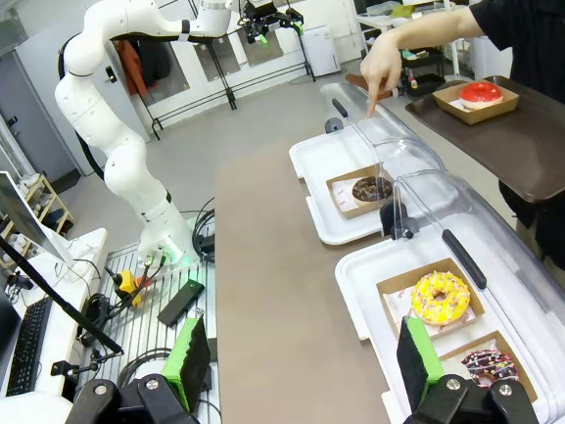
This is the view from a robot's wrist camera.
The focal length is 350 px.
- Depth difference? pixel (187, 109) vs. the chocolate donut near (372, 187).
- About 3.501 meters.
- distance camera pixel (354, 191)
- 0.796 meters from the camera.
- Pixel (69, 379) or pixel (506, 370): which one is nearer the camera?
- Pixel (506, 370), it seems.
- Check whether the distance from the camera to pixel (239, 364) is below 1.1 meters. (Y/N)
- Y
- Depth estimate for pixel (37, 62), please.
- It's about 3.349 meters away.
